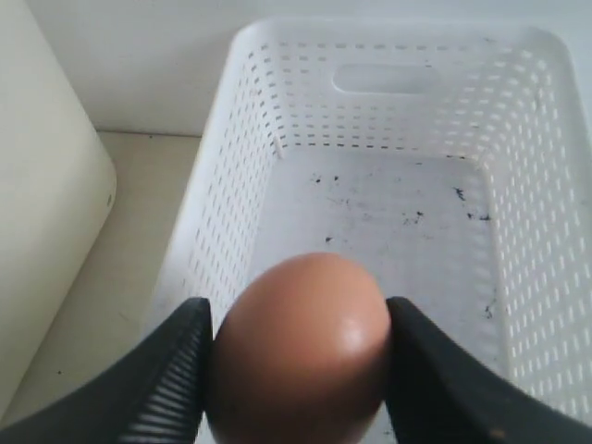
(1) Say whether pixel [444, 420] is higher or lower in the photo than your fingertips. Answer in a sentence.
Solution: Pixel [444, 420] is lower in the photo.
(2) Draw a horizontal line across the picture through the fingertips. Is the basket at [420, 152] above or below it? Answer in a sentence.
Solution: In the picture, the basket at [420, 152] is above the fingertips.
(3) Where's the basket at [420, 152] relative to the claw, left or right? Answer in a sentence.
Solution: The basket at [420, 152] is positioned to the gripper's right.
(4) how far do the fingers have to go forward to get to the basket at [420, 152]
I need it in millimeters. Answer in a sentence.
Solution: Measured along the approach axis, the fingertips are short of the basket at [420, 152] by 163 mm.
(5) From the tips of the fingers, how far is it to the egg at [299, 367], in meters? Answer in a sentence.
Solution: The egg at [299, 367] sits 0.030 m from the gripper's fingertips.
